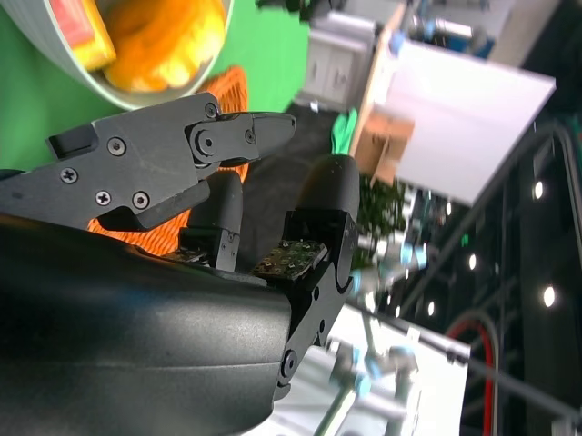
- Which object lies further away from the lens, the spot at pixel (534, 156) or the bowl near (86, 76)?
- The spot at pixel (534, 156)
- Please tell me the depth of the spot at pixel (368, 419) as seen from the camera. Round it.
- Roughly 5 feet
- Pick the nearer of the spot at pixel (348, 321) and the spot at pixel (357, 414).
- The spot at pixel (357, 414)
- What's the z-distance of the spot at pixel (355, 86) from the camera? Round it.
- Roughly 7 feet
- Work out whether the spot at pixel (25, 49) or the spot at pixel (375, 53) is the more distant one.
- The spot at pixel (375, 53)
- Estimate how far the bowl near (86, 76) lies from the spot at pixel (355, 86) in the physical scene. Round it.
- Roughly 7 feet
